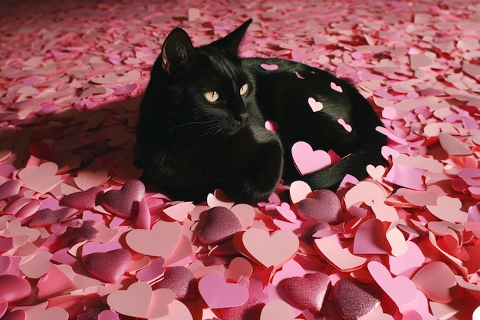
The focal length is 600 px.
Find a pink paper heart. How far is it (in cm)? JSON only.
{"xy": [270, 246], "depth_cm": 81.4}
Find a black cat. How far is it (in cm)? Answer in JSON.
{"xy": [235, 114], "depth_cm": 87.9}
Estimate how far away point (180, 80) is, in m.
0.877
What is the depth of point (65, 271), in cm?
80.0
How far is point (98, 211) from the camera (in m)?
0.919
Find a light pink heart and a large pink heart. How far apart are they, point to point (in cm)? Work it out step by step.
Light pink heart: pixel (309, 158), depth ≈ 98.4 cm
Large pink heart: pixel (124, 199), depth ≈ 92.0 cm
Gap in the image plane ≈ 29.9 cm
Depth gap = 98.4 − 92.0 = 6.4 cm
Straight-line distance = √(gap in the image plane² + depth gap²) = √(29.9² + 6.4²) = 30.6 cm
